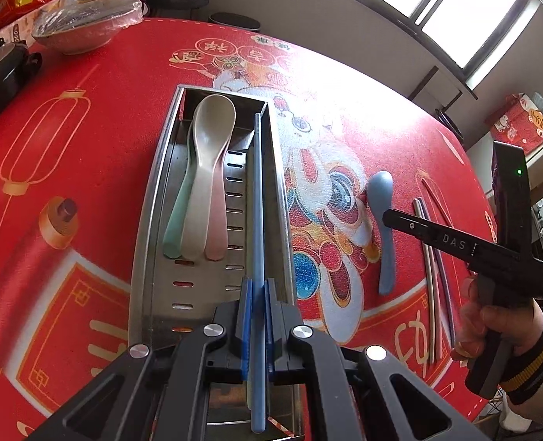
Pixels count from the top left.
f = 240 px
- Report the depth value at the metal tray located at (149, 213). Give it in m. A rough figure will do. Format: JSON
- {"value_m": 0.13}
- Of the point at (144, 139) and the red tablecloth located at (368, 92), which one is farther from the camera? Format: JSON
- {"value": "red tablecloth located at (368, 92)"}
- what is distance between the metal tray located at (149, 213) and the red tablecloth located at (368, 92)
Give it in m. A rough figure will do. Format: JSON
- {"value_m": 0.50}
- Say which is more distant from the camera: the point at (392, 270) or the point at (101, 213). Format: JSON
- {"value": "point at (392, 270)"}
